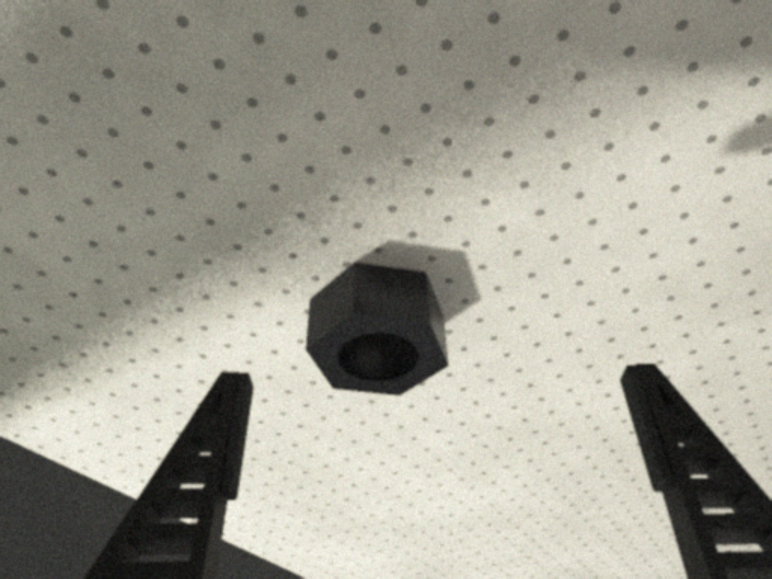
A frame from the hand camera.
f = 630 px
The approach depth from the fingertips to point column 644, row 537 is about 4.9 centimeters.
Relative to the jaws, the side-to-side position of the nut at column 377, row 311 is 1.3 centimeters to the left.
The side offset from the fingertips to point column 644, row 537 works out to 13.5 centimeters to the right.
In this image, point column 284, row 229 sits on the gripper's left.
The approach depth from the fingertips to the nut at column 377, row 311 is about 3.4 centimeters.
